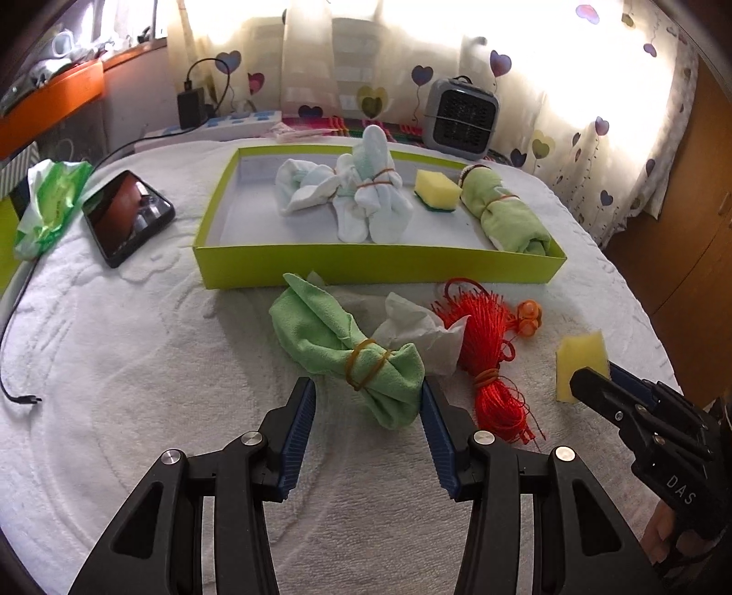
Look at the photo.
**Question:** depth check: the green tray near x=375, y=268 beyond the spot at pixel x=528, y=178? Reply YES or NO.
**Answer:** NO

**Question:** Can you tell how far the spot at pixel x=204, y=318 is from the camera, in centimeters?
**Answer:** Maybe 14.9 cm.

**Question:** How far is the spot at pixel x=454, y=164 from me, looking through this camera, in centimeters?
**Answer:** Close to 26.3 cm.

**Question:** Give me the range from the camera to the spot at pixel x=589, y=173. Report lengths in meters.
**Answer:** 0.595 m.

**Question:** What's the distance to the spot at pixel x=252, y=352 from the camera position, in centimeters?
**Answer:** Depth: 14.3 cm.

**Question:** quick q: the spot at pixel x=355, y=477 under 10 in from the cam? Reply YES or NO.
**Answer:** YES

